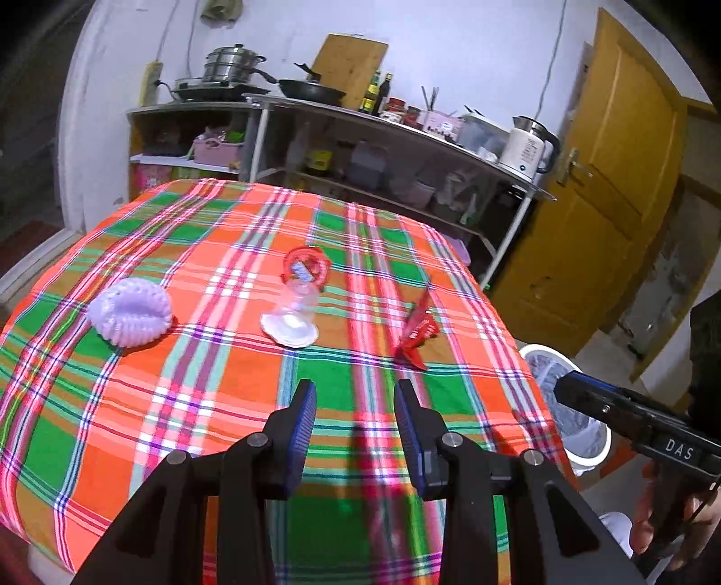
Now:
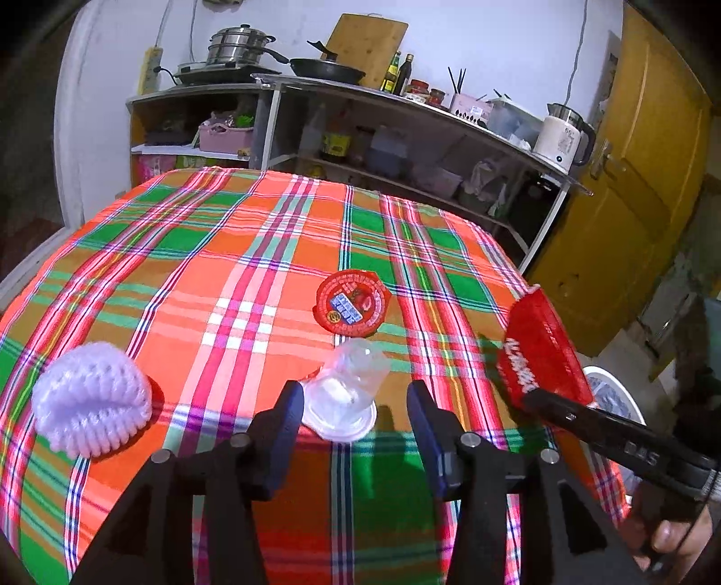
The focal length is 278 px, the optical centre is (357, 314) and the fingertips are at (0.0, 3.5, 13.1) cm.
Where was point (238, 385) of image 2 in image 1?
[228, 315]
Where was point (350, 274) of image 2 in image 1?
[305, 248]
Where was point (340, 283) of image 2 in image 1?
[298, 254]
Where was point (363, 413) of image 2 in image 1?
[307, 332]
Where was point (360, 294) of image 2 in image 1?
[310, 261]
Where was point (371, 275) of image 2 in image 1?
[319, 250]
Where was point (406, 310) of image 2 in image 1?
[350, 281]
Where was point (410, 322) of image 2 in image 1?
[351, 288]
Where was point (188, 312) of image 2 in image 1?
[196, 274]
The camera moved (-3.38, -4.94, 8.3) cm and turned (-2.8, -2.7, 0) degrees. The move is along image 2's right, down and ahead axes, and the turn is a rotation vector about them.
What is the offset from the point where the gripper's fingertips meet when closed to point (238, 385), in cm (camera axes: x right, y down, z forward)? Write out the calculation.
In image 1: (228, 315)
Lens distortion: too large to triangulate
Depth by eye ≈ 13.8 cm
Right of the camera ≈ -6.5 cm
Down from the camera ≈ 3.9 cm
From the fingertips = (right, down, depth) - fingertips = (-6.5, 3.9, 13.8) - (0.0, 3.5, 13.1) = (-6.5, 0.4, 0.7) cm
Between the fingers? no
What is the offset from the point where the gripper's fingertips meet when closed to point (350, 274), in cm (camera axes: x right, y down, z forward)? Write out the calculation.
In image 1: (305, 248)
Lens distortion: small
With the camera's turn undone = (305, 248) rotated by (2.8, 2.7, 0) degrees = (318, 234)
Shift in y = 234 - 274 = -40 px
Pixels from centre = 234 - 314 = -80 px
Depth = (focal length · move down - pixels from centre · move ahead) / shift = (278 · (-4.94) - (-80) · 8.3) / (-40) = (-1373.32 - (-664)) / (-40) = -709.32 / (-40) = 17.7 cm
Right of the camera = (x - centre x) · depth / focal length = (350 - 357) · 17.7 / 278 = -0.4 cm
Down from the camera = (y - centre y) · depth / focal length = (274 - 314) · 17.7 / 278 = -2.5 cm
From the fingertips = (right, down, depth) - fingertips = (-0.4, -2.5, 17.7) - (0.0, 3.5, 13.1) = (-0.4, -6.0, 4.6) cm
Between the fingers? no
